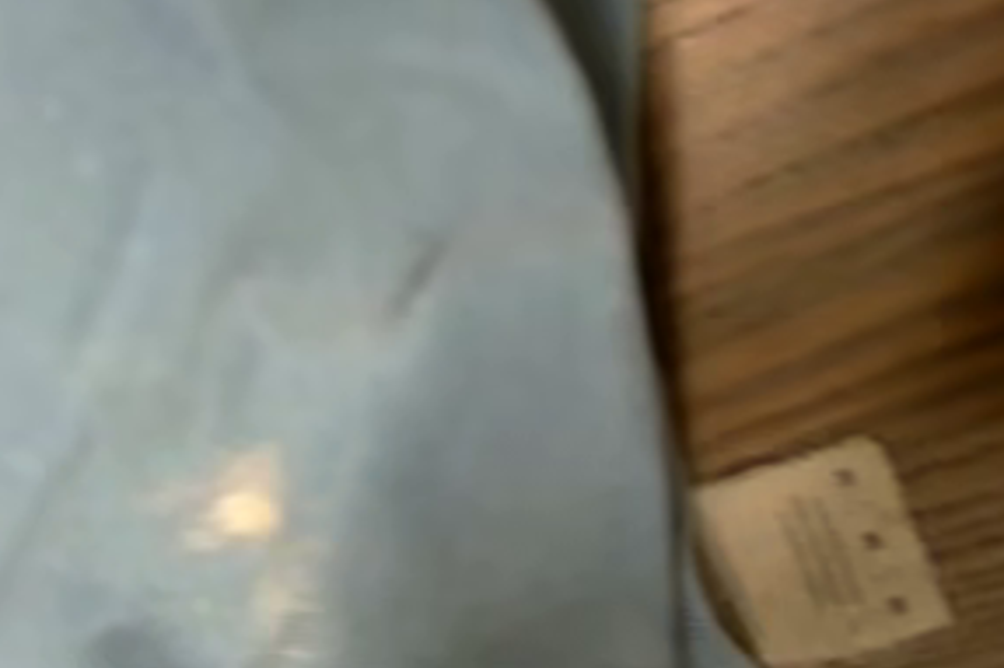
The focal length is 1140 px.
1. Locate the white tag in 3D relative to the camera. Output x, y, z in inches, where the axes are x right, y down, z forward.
(1.7, 0.9, 5.6)
